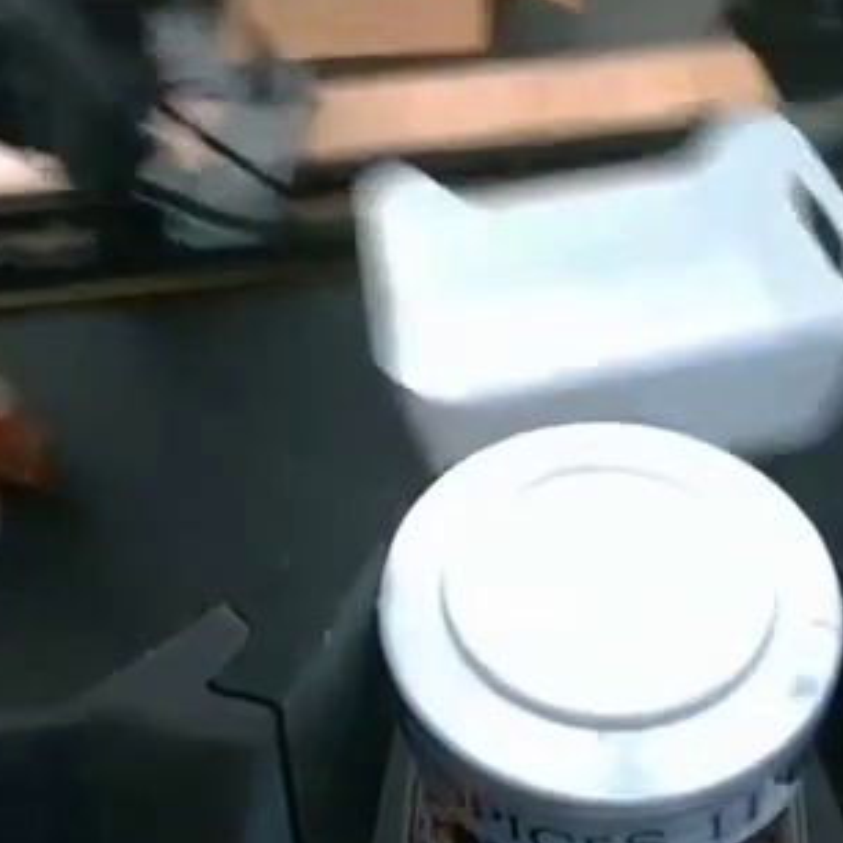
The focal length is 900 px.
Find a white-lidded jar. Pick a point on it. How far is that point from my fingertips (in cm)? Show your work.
Where the fingertips would meet: pixel (599, 535), depth ~ 10.9 cm
White-lidded jar: pixel (610, 599), depth ~ 8.3 cm
Ahead = object depth - fingertip depth = 8.3 - 10.9 = -2.6 cm
Right of the fingertips ~ -0.1 cm
Down from the fingertips ~ 0.2 cm
Distance = sqrt(ahead**2 + right**2 + down**2) = sqrt((-2.6)**2 + (-0.1)**2 + 0.2**2) = 2.6 cm
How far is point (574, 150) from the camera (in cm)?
54.1
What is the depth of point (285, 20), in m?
1.97
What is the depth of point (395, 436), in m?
0.42
